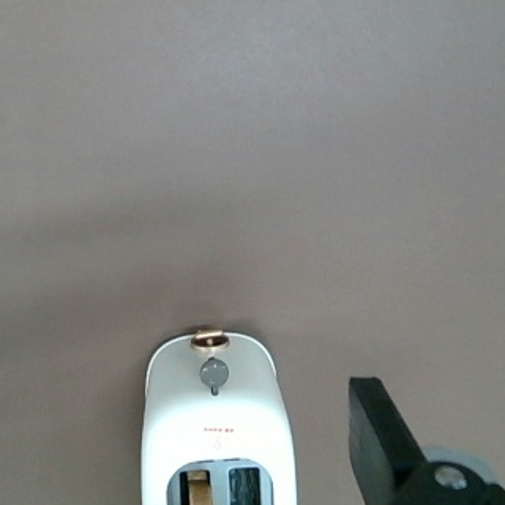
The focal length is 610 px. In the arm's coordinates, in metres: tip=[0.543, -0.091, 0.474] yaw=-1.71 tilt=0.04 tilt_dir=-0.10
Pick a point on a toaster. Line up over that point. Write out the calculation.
Toaster: pixel (215, 442)
Where the gripper would land: (197, 190)
Gap right in the picture ≈ 0.015 m
Gap up in the picture ≈ -0.194 m
Picture right, in the arm's axes = (cos(yaw), sin(yaw)) = (cos(-1.71), sin(-1.71)) = (-0.139, -0.990)
Picture up, in the arm's axes = (-sin(yaw), cos(yaw)) = (0.990, -0.139)
Move = gap right × picture right + gap up × picture up = 0.015 × (-0.139, -0.990) + (-0.194) × (0.990, -0.139) = (-0.194, 0.012) m
Target = tip + move = (0.543, -0.091) + (-0.194, 0.012) = (0.349, -0.079) m
Distance to move = √((-0.194)² + 0.012²) = 0.194 m
Already lined up (within 0.02 m)? 0.194 ≥ 0.02, so no
